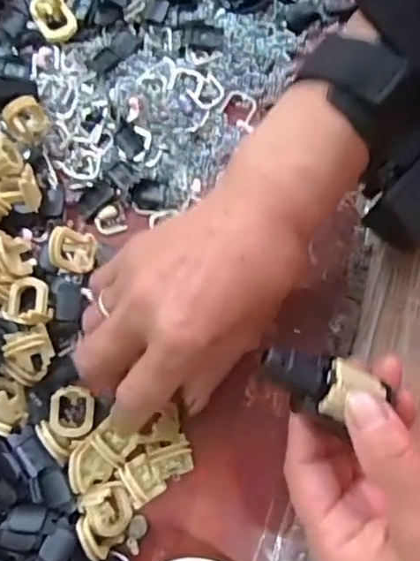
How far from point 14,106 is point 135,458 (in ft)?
0.673

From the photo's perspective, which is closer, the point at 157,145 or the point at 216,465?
the point at 216,465

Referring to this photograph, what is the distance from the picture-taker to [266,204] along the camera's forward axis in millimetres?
258

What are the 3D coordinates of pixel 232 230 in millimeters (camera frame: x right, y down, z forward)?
(10, -21, 261)

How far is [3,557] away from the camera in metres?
0.284

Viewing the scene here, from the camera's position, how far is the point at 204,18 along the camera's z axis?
368 millimetres

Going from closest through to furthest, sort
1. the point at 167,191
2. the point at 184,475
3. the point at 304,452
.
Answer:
the point at 304,452, the point at 184,475, the point at 167,191

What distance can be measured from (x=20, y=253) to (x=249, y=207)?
0.493ft

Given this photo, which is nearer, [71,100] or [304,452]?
[304,452]

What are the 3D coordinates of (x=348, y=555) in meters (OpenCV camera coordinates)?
(0.050, 0.099, 0.220)

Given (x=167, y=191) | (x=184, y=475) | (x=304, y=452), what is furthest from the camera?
(x=167, y=191)

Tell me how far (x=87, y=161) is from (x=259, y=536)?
0.224m

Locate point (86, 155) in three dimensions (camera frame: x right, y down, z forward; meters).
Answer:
(-0.071, -0.072, 0.362)

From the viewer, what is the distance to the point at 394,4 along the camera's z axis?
253 millimetres

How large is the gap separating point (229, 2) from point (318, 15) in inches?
2.08

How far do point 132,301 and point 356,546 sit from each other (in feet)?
0.418

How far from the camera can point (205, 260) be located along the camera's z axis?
0.849 ft

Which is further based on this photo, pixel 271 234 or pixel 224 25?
pixel 224 25

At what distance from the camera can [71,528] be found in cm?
28.8

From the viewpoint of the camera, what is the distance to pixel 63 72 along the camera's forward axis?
0.382 metres

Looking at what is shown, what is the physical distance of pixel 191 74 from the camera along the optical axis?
36.2 centimetres

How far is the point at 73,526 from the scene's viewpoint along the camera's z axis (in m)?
0.290

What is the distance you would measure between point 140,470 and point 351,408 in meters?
0.132
